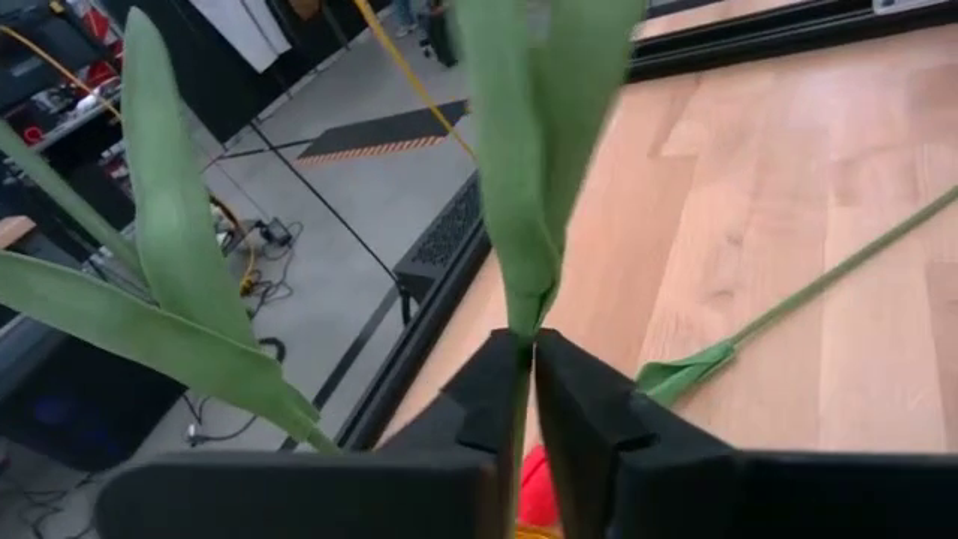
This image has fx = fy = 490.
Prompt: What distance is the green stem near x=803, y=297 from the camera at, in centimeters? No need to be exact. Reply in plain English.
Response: 29 centimetres.

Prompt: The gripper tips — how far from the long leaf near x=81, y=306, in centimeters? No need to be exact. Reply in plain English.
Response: The long leaf near x=81, y=306 is 10 centimetres away.

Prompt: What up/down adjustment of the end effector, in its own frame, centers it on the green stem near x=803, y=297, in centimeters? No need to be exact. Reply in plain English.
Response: Go 5 centimetres down.

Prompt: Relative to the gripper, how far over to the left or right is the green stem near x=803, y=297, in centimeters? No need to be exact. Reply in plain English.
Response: About 18 centimetres right, I think.

